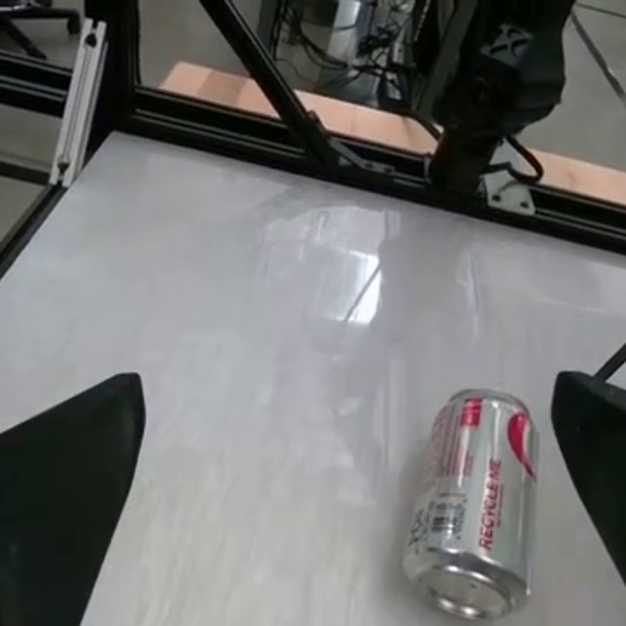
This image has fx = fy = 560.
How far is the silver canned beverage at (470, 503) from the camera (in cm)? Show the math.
True size ≈ 6.1 cm
Edges: (415, 501), (532, 507)
Size in pixels = sqrt((532 - 415)^2 + (507 - 501)^2) = 117 px
Distance = focal length * true size / size in pixels = 560 * 6.1 / 117 = 29.2 cm
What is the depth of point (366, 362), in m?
0.431
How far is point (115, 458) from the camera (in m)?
0.092
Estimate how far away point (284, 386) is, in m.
0.401
